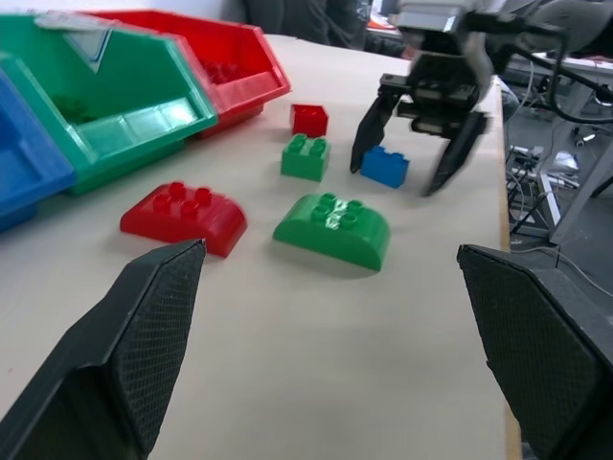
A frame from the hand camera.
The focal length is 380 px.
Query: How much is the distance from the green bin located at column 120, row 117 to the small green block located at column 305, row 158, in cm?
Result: It's about 12.5 centimetres.
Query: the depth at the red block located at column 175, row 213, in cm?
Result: About 20.0 centimetres from the camera.
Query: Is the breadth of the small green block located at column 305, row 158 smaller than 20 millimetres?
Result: no
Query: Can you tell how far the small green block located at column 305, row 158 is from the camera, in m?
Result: Depth: 0.279 metres.
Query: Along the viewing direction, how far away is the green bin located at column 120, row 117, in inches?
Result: It's roughly 9.1 inches from the lens.
